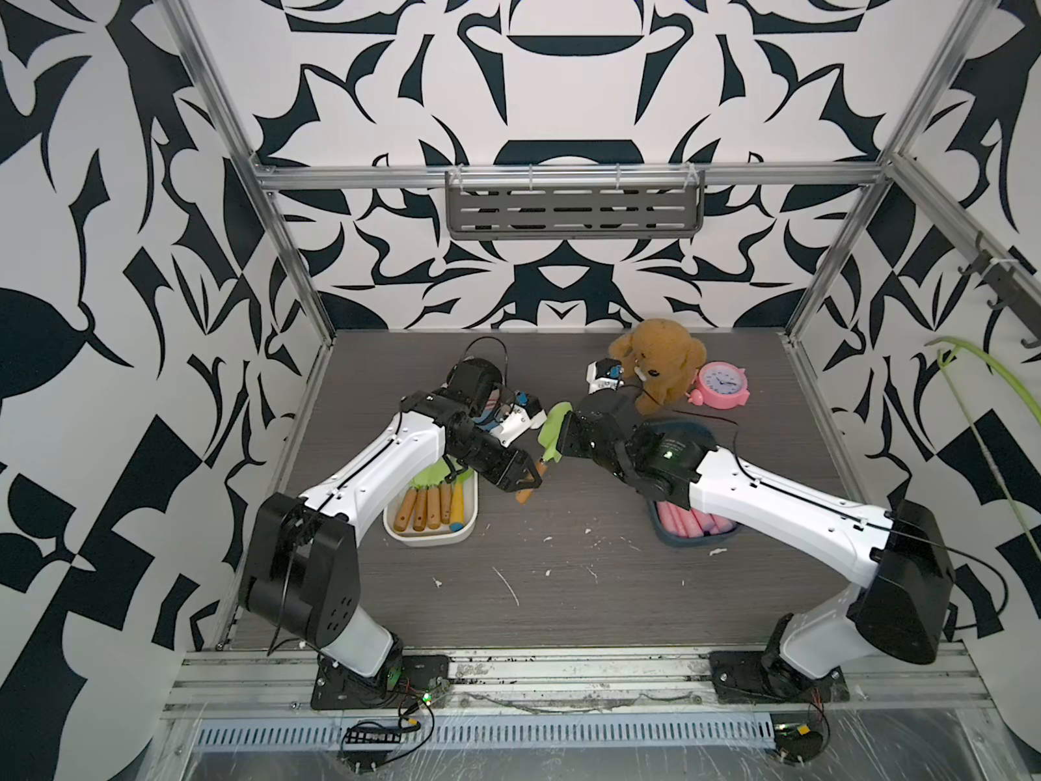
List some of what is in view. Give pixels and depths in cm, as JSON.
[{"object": "pink alarm clock", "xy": [717, 384], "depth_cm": 110.1}]
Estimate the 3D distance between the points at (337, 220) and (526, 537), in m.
0.749
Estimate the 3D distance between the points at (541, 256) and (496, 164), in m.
0.229
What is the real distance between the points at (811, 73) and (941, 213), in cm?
31.2
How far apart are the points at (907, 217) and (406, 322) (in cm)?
107.7
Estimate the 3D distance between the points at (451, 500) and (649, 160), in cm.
74.5
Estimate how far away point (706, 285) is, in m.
1.183
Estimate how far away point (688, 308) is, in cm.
123.2
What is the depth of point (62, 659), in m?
0.579
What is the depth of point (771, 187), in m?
0.994
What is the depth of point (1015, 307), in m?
0.666
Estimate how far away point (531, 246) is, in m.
1.092
